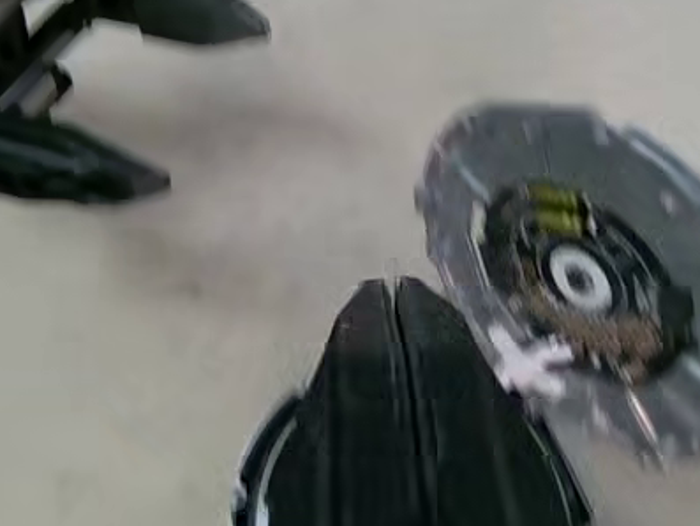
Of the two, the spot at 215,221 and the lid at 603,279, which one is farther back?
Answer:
the spot at 215,221
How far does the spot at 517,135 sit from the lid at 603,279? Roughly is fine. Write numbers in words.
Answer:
three centimetres
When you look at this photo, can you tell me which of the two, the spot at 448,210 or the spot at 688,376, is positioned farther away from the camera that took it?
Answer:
the spot at 448,210
